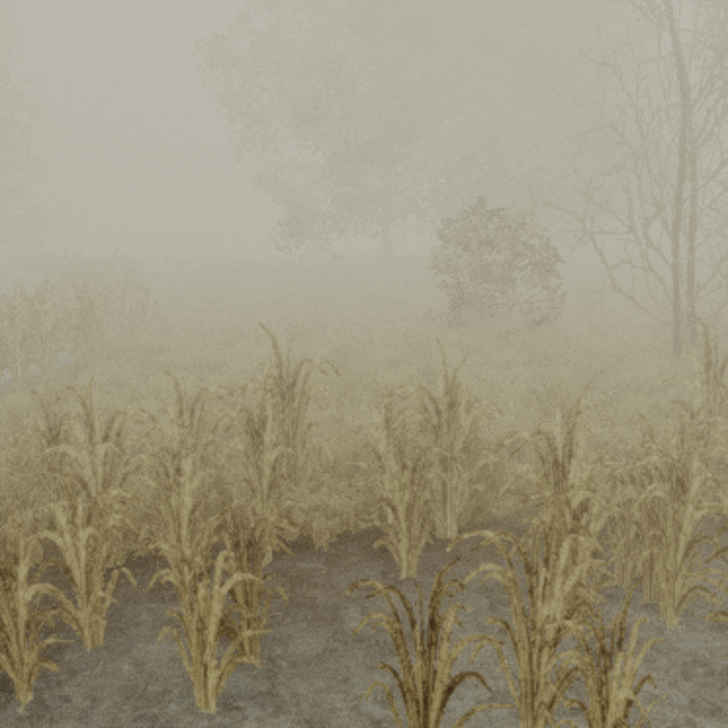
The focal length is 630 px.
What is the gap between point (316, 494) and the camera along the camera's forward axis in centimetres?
650

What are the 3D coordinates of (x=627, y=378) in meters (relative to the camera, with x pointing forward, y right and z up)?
(9.97, 3.83, -0.15)

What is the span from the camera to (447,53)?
2436 centimetres

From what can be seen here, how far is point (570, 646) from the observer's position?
515 centimetres

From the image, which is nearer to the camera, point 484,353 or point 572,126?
point 484,353

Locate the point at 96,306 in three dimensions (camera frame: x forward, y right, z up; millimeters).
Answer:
(13081, -5900, 1281)

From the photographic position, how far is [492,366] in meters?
11.6

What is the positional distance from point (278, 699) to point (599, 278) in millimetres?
19929

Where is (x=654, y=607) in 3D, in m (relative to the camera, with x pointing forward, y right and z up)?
(5.63, 2.29, -1.92)

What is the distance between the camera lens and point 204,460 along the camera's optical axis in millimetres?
7112

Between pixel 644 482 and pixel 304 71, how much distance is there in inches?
995

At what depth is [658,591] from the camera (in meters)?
5.64

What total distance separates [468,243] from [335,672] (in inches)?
441

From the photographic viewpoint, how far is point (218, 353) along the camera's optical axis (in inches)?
521

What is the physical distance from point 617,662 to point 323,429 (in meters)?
5.15

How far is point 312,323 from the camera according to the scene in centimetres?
1593

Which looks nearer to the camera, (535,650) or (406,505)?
(535,650)

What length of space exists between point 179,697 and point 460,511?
3.27m

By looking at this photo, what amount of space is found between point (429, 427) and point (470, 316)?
9041 millimetres

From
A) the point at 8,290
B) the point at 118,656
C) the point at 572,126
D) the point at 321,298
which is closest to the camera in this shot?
the point at 118,656

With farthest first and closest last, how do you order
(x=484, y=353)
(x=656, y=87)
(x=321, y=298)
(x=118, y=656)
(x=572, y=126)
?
(x=656, y=87)
(x=572, y=126)
(x=321, y=298)
(x=484, y=353)
(x=118, y=656)

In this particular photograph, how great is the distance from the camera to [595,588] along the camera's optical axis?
5184 millimetres
